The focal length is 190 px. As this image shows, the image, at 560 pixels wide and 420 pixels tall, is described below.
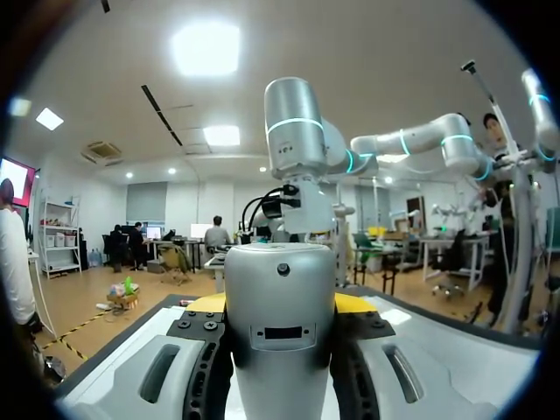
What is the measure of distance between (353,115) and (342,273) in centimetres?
225.0

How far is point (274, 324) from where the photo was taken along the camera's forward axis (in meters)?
0.066

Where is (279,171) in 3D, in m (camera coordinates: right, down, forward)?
(-0.008, -0.069, 0.276)

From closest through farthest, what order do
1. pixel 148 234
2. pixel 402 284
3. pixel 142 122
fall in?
pixel 142 122 < pixel 402 284 < pixel 148 234

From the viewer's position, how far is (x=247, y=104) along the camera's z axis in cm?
214.8

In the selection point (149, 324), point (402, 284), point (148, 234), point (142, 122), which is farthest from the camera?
point (148, 234)

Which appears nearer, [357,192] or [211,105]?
[211,105]

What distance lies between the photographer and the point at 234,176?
4798 mm

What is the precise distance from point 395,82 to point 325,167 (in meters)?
2.305

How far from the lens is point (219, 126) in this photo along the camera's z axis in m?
2.610

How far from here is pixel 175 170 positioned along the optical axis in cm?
395.2

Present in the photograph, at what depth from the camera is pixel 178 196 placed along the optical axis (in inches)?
178.65

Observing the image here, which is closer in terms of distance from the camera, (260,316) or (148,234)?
(260,316)

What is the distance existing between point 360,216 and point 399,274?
1813 mm

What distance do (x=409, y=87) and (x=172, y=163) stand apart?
4582 millimetres

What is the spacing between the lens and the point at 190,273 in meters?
3.881

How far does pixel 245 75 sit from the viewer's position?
1585mm

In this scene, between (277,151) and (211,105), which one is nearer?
(277,151)

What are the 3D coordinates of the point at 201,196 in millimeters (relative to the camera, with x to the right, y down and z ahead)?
(-2243, -543, 4656)

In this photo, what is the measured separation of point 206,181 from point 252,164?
1.506m

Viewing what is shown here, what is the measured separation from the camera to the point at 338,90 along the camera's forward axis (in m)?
1.843

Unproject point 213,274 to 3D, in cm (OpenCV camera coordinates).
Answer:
(-168.1, 136.3, 399.2)

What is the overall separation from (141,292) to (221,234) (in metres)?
2.068
